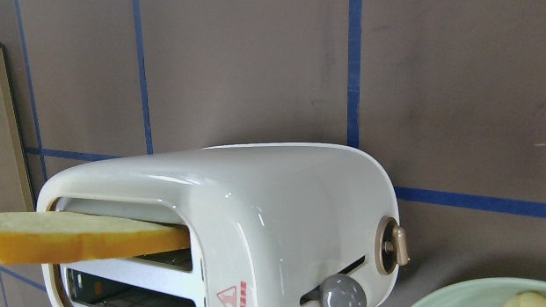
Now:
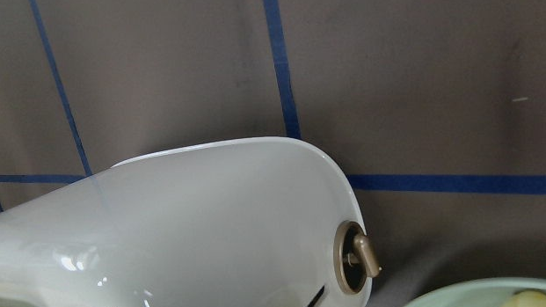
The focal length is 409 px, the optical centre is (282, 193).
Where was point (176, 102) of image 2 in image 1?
[252, 109]
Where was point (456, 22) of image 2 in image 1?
[500, 81]
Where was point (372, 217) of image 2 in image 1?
[407, 223]
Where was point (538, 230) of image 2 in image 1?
[541, 246]
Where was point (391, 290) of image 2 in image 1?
[413, 287]
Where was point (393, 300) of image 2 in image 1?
[413, 295]
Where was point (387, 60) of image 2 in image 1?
[441, 101]
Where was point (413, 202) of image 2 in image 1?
[444, 214]
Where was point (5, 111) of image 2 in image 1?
[79, 94]
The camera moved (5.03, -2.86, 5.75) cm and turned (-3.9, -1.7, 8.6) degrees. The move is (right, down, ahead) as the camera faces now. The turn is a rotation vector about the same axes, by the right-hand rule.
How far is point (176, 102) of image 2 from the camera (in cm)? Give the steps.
Match in image 1: (252, 109)
Lens distortion: small
With the camera's turn undone = (252, 109) rotated by (3.9, 1.7, -8.6) degrees = (249, 84)
Parallax in x = 249 − 176 = 73 px
Pixels from centre = 249 − 282 = -33 px
Depth = (focal length × move right − pixels from centre × move ahead) ÷ parallax = (409 × 5.03 − (-33) × 5.75) ÷ 73 = (2057.27 − (-189.75)) ÷ 73 = 2247.02 ÷ 73 = 30.8 cm
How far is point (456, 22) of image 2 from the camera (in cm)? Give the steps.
Match in image 1: (500, 81)
Lens distortion: small
With the camera's turn undone = (500, 81) rotated by (3.9, 1.7, -8.6) degrees = (499, 15)
Parallax in x = 499 − 456 = 43 px
Pixels from centre = 499 − 282 = 217 px
Depth = (focal length × move right − pixels from centre × move ahead) ÷ parallax = (409 × 5.03 − 217 × 5.75) ÷ 43 = (2057.27 − 1247.75) ÷ 43 = 809.52 ÷ 43 = 18.8 cm
